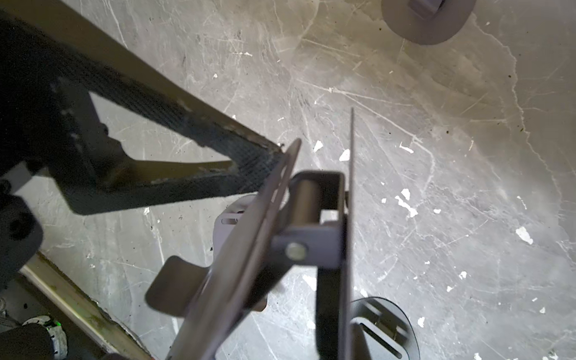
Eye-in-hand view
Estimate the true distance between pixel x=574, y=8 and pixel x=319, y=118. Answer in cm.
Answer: 23.7 centimeters
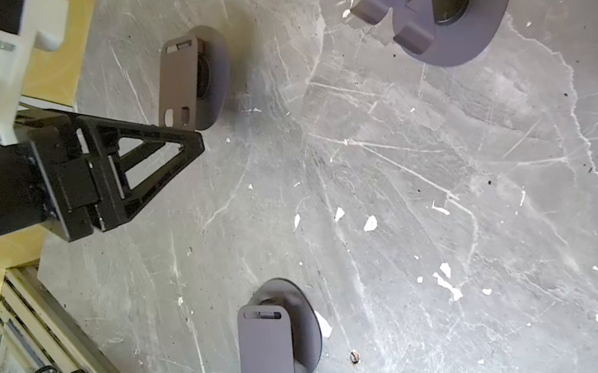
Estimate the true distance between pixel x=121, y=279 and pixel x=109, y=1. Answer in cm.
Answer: 30.3 centimeters
